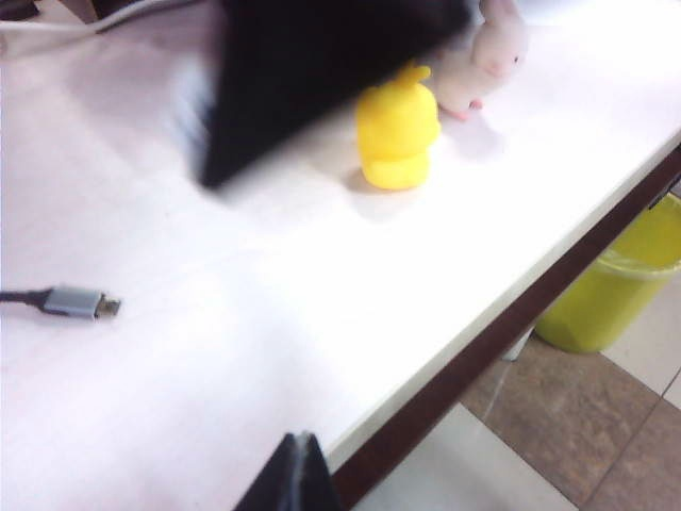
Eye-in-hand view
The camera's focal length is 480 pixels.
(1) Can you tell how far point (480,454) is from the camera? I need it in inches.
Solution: The camera is 34.5 inches from point (480,454).
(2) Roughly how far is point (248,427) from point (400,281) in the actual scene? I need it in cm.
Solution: The distance is about 8.7 centimeters.
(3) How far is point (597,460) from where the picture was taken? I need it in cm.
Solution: That's 86.8 centimeters.
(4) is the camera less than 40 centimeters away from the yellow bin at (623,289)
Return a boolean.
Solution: false
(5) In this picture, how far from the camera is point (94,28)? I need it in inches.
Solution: That's 14.3 inches.
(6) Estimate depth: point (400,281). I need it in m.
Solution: It's 0.213 meters away.
